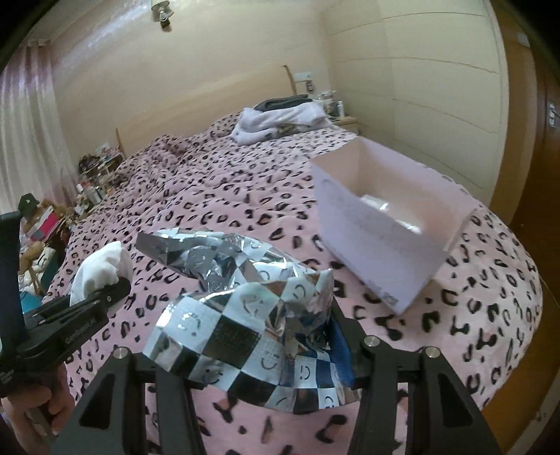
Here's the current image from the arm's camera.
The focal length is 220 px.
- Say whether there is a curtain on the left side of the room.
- Yes, there is.
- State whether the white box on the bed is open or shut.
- The white box is open.
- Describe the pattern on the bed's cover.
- It has dark leopard-style spots on a pink background.
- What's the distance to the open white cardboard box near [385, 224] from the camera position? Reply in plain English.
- 7.8 inches.
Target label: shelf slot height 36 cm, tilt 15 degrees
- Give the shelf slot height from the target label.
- 36 cm
